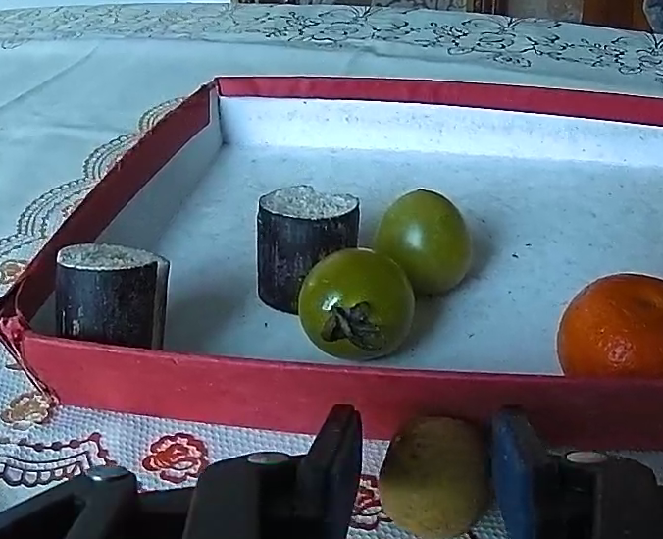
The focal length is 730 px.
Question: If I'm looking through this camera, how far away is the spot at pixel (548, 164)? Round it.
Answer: 0.32 m

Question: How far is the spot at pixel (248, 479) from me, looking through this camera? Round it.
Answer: 0.10 m

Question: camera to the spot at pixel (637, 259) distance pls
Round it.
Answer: 0.26 m

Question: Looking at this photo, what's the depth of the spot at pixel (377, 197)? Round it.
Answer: 0.31 m

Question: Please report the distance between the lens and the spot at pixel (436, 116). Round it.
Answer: 0.33 m

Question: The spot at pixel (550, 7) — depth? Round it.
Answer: 1.13 m

